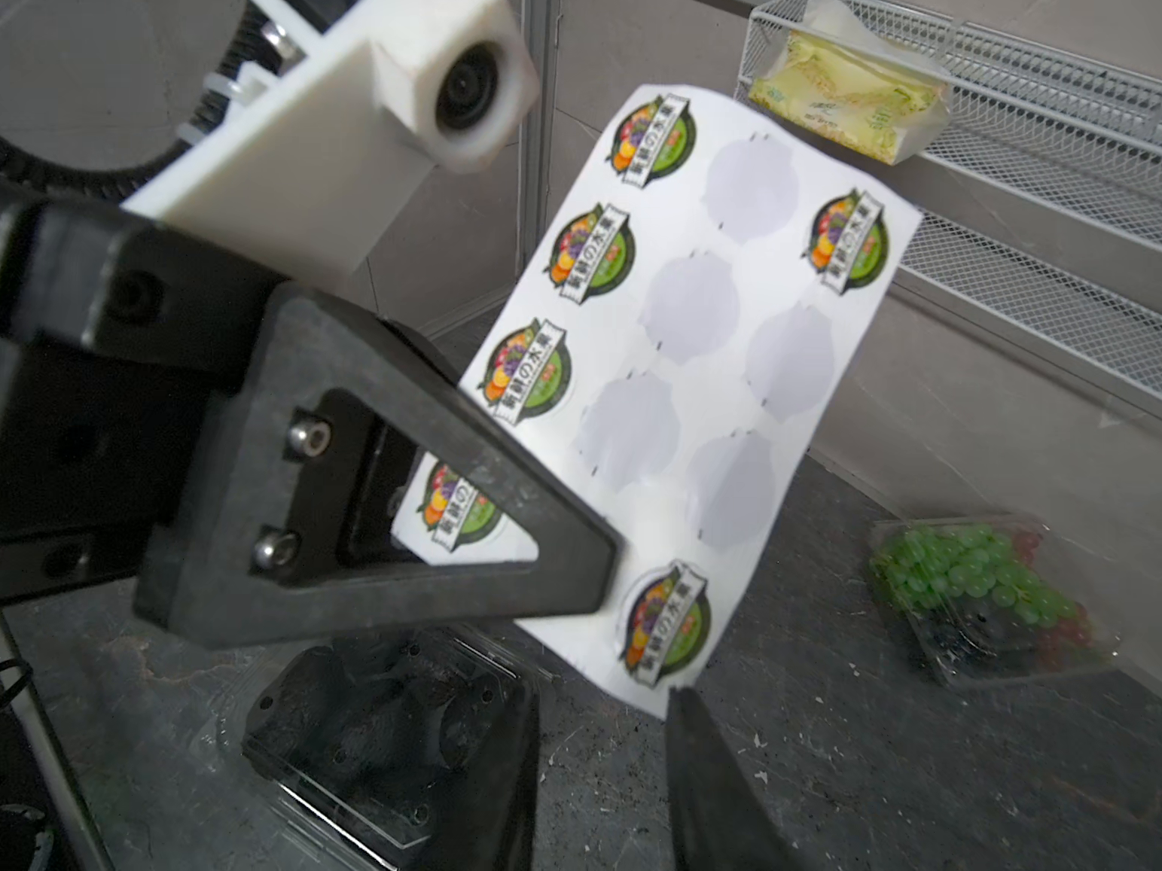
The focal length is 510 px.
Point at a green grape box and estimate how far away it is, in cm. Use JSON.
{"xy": [985, 583], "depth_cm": 48.2}
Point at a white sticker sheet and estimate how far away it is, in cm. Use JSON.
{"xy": [669, 348], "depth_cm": 11.3}
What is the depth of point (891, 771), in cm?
44.2
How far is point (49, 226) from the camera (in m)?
0.07
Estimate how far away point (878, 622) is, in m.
0.53
